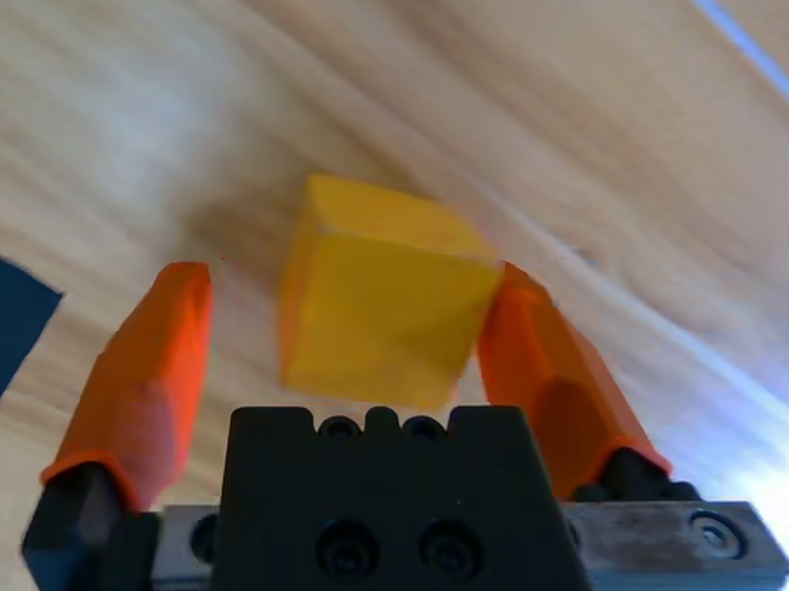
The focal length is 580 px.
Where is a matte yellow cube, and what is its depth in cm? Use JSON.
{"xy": [390, 279], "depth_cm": 11.8}
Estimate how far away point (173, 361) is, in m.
0.11
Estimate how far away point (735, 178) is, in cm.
16.1
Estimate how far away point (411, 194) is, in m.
0.15
